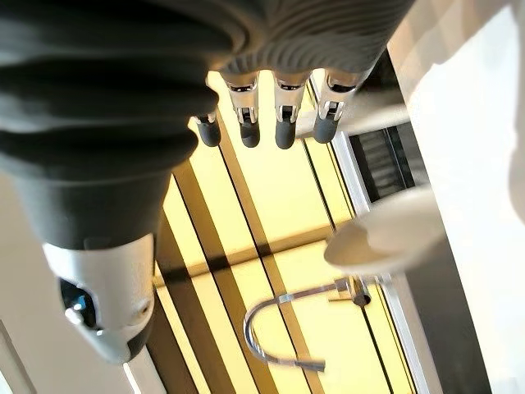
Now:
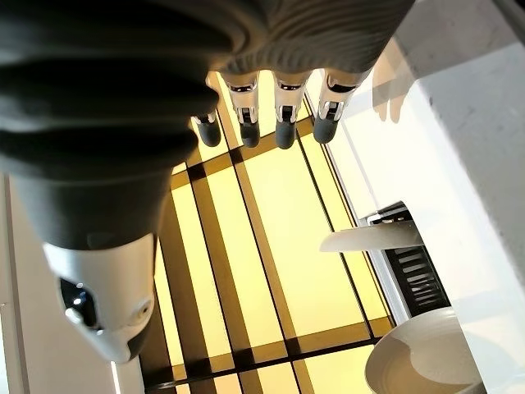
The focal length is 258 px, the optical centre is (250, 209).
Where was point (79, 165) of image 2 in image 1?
on the gripper
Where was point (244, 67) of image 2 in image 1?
on the gripper
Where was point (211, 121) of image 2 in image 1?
on the gripper
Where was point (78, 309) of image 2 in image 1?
on the gripper
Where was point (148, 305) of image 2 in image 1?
on the gripper
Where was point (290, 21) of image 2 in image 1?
on the gripper
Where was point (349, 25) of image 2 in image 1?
on the gripper
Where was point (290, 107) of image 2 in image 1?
on the gripper
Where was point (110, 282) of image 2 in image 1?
on the gripper
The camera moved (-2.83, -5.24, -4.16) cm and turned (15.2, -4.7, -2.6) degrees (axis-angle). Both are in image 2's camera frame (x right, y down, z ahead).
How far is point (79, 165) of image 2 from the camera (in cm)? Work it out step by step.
Match in image 1: it moves with the camera, so can't triangulate
Depth ~ 5.0 cm
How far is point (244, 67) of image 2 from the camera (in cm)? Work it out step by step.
Match in image 1: it moves with the camera, so can't triangulate
Depth ~ 8.2 cm
